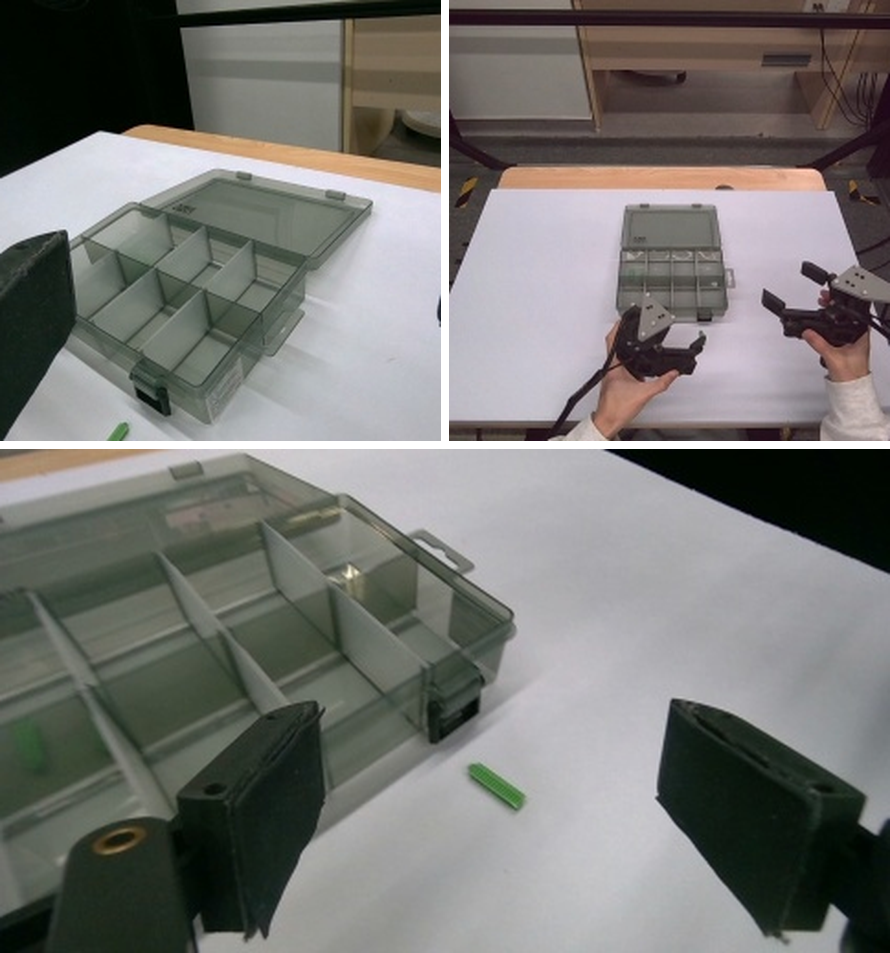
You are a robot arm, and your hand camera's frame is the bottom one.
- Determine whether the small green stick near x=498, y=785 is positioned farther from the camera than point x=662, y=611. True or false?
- False.
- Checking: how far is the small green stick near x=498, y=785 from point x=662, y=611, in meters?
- 0.162 meters.
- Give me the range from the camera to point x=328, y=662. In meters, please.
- 0.220 meters.
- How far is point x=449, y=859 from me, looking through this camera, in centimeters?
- 16.5 centimeters.
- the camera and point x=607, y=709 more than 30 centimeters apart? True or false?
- False.
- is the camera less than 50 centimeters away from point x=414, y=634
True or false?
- True.
